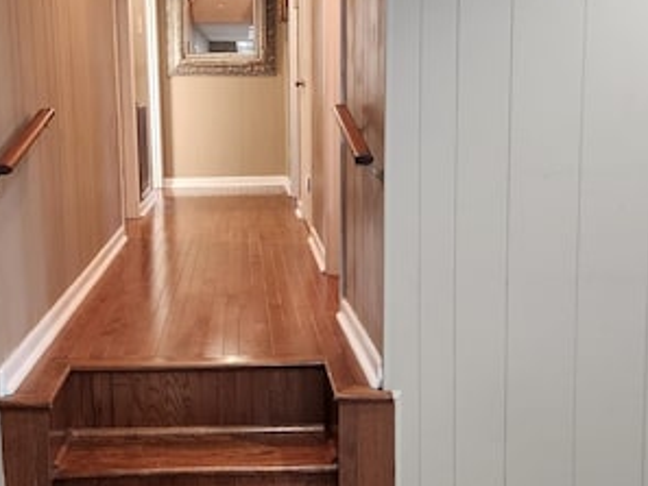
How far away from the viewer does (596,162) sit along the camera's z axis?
2.50 metres

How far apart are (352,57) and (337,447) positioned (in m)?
1.41

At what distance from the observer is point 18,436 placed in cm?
250

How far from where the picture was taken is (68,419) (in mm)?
2811

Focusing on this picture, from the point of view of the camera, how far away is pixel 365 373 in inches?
107

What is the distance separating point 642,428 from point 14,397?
175 cm

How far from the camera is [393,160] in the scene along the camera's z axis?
8.06 feet

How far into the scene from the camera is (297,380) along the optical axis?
2.90 metres

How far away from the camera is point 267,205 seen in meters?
6.71

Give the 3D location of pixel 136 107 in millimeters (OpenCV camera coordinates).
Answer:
(-1290, -929, 6196)

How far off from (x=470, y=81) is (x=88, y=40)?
2336 mm

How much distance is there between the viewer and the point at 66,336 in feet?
10.4

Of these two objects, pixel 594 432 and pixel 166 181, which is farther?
pixel 166 181

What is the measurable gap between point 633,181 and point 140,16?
4778mm

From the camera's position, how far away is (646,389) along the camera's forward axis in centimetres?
261

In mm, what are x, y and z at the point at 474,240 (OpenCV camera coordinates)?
(405, -6, 2507)

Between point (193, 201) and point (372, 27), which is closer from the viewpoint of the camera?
point (372, 27)

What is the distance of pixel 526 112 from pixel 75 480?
1.62 metres

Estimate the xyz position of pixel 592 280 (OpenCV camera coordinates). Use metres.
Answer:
(0.73, 0.10, 2.55)

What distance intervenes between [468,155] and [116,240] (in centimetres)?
285

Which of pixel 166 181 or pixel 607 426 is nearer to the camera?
pixel 607 426
